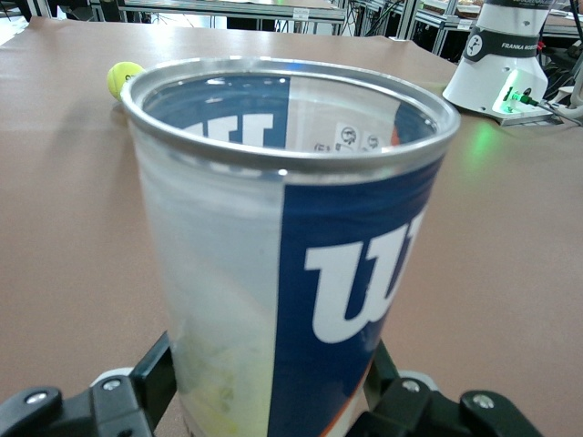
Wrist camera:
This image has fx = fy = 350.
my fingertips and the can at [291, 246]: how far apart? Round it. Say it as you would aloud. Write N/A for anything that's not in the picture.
ten centimetres
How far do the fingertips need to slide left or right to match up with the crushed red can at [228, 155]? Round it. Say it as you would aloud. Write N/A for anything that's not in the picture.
N/A
